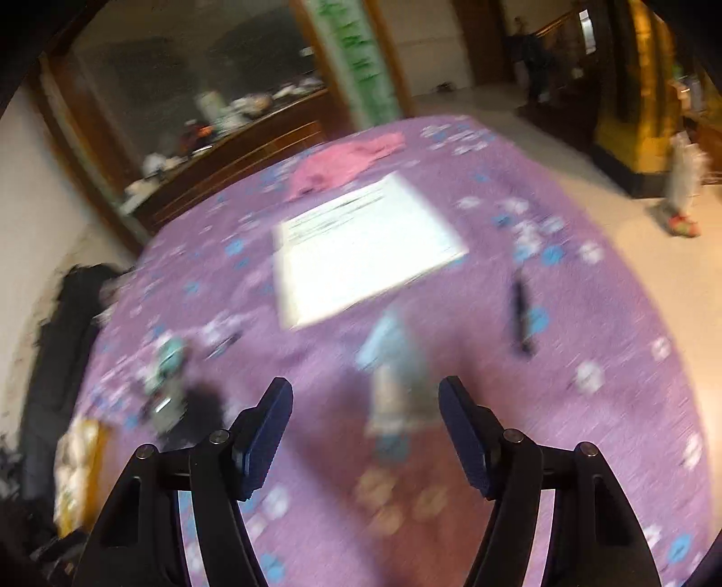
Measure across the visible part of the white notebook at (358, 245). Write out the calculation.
True size: about 19.2 cm
Edges: (277, 282), (436, 211)
Size in the image = sqrt((436 - 277)^2 + (282 - 211)^2) = 174 px
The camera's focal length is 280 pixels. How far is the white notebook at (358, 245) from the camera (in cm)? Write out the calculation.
Depth = focal length * true size / size in the image = 280 * 19.2 / 174 = 30.9 cm
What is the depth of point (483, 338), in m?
0.19
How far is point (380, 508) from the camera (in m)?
0.14
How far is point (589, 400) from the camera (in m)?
0.14
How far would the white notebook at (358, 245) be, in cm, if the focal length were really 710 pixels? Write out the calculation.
Depth = focal length * true size / size in the image = 710 * 19.2 / 174 = 78.3 cm
